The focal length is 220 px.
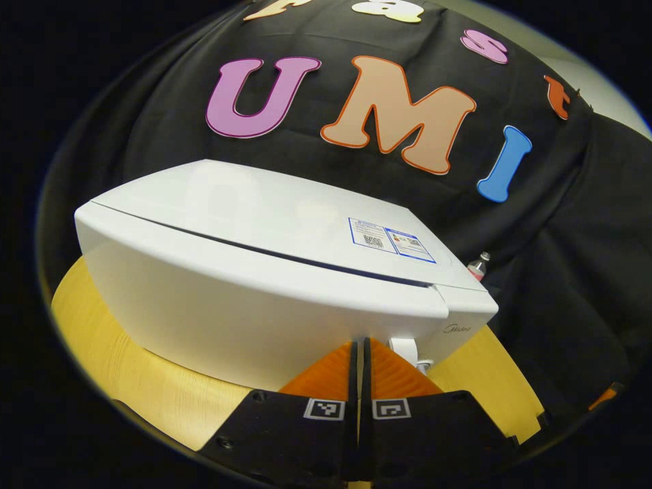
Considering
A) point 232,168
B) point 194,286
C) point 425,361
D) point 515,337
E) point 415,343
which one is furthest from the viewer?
point 515,337

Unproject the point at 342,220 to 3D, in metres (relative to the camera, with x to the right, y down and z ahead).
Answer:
(0.016, -0.026, 0.208)

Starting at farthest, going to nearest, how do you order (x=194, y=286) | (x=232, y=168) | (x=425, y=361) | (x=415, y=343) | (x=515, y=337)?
(x=515, y=337), (x=232, y=168), (x=425, y=361), (x=415, y=343), (x=194, y=286)

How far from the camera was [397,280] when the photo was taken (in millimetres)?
139

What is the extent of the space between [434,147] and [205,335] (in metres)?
0.57

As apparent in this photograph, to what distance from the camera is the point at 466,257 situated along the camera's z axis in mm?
576

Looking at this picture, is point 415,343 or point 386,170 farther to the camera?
point 386,170

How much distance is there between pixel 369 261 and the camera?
0.15 metres

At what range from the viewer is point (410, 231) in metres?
0.23

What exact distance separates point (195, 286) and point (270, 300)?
4.7 cm

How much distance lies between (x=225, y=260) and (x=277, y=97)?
52.0cm

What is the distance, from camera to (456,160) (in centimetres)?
43.9

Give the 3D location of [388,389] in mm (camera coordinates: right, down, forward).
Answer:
(26, 77, 77)

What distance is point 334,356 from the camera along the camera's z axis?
0.11 m

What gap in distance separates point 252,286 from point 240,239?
0.04m

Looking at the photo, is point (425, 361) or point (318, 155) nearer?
point (425, 361)

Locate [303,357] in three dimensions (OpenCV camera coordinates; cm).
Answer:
(-2.0, 9.6, 14.4)

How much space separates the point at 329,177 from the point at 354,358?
1.531ft

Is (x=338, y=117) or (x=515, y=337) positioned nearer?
(x=338, y=117)

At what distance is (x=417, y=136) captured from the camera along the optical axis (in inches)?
16.45

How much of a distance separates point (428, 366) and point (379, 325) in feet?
0.37

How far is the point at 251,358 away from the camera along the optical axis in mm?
149

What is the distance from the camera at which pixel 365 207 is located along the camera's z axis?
276mm
